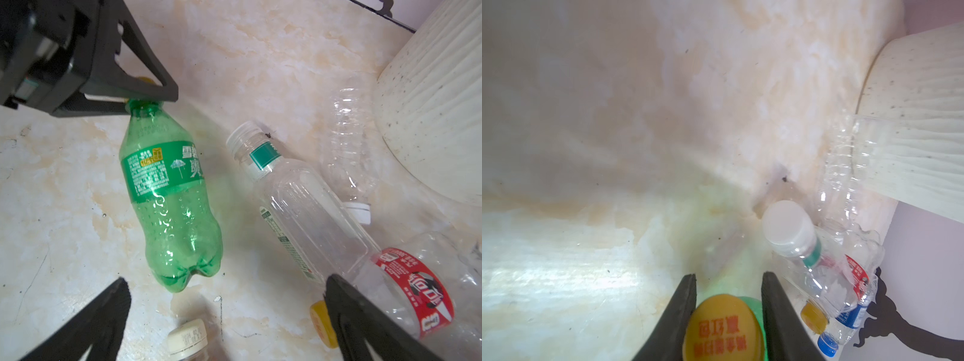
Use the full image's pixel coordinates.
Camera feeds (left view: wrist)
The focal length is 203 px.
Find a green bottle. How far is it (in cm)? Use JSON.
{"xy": [171, 203], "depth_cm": 13.7}
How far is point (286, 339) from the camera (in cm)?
19.1
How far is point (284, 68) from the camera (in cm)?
29.2
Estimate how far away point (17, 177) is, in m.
0.225
